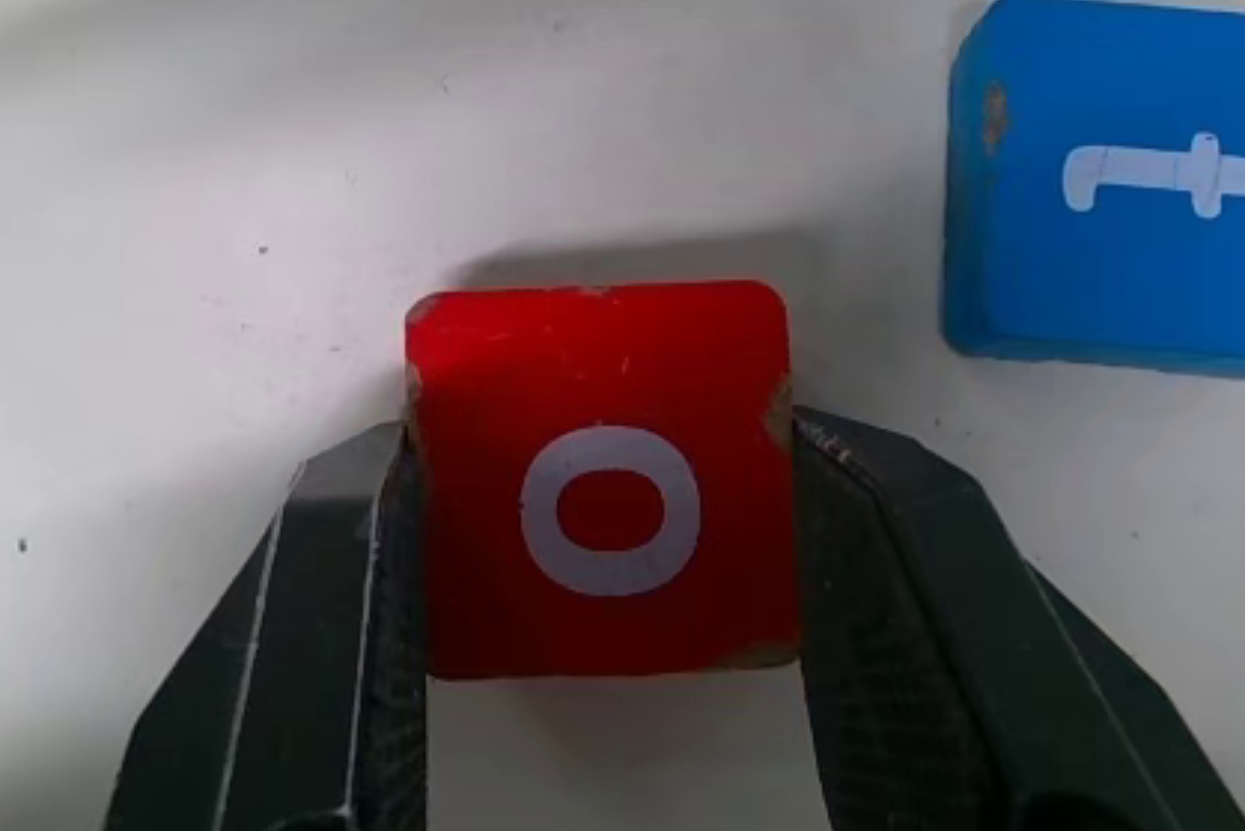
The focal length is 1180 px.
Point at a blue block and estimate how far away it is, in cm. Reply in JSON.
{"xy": [1145, 189], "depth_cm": 10.1}
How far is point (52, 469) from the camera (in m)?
0.11
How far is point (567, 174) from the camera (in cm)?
11.2
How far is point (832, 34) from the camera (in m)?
0.11
